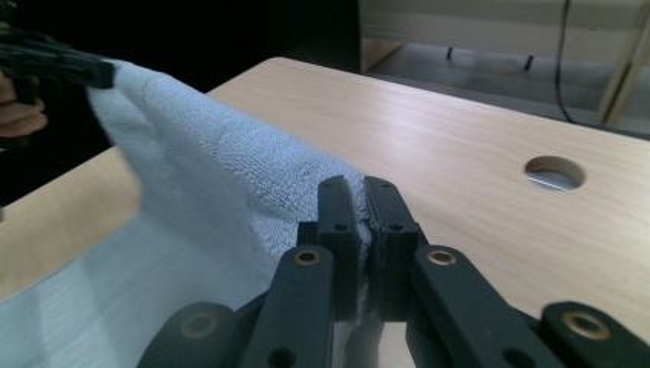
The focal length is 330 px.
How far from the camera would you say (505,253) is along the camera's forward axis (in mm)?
268

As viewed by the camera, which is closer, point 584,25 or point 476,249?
point 476,249

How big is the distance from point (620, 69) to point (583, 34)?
0.168m

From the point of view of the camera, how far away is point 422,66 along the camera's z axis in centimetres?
185.0

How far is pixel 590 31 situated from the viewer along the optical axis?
3.598 feet

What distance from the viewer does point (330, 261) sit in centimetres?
6.7

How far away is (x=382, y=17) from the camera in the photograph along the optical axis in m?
1.584

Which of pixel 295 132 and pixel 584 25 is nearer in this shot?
pixel 295 132

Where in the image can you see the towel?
[223, 190]

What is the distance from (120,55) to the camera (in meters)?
0.806

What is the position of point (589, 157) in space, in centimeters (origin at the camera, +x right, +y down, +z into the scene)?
(25.8, -2.6, 32.2)

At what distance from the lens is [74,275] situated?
349 mm

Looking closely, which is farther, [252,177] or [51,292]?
[51,292]

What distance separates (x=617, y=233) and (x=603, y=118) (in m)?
1.291

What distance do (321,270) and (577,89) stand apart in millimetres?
1768

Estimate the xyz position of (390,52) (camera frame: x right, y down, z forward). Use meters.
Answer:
(0.408, -0.812, 2.066)

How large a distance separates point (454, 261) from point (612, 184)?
0.322 meters

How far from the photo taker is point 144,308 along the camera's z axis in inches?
11.80
